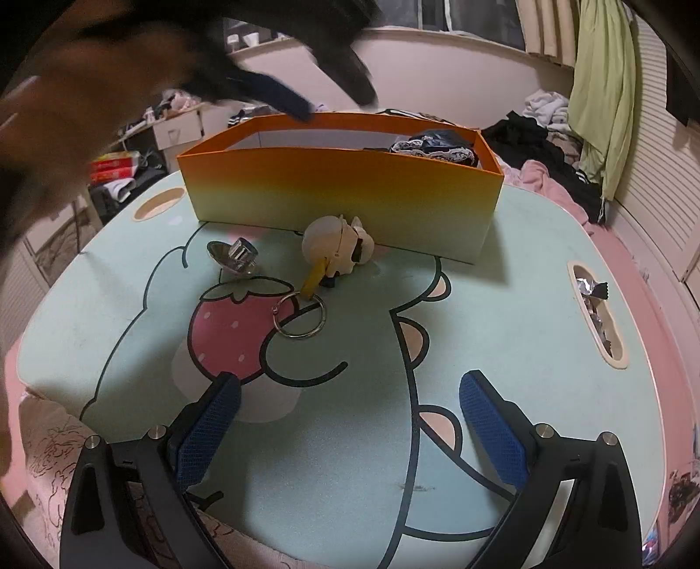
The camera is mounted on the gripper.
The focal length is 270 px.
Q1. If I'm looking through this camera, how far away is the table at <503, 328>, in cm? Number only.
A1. 13.4

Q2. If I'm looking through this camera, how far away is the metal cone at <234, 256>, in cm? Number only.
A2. 15.2

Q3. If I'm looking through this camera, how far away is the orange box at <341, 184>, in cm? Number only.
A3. 15.3

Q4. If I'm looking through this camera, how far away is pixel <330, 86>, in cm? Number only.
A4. 109.9

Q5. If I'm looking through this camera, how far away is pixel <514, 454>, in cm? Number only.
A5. 5.8

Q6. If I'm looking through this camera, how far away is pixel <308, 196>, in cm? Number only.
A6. 16.6

